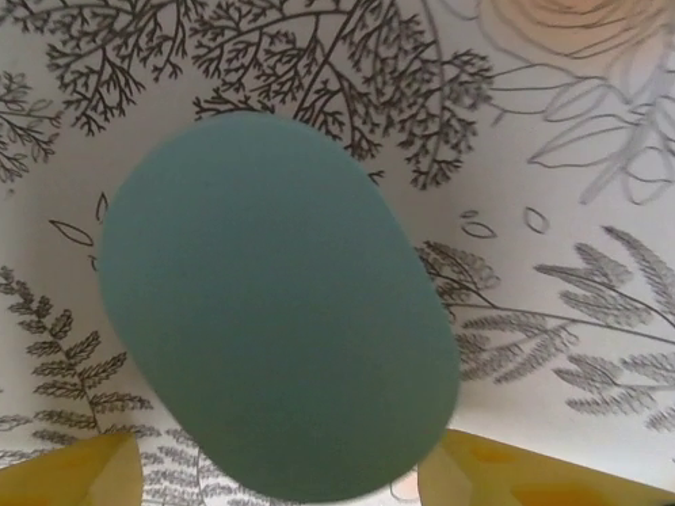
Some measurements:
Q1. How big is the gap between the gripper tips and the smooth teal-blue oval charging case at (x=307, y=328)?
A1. ~3.4 centimetres

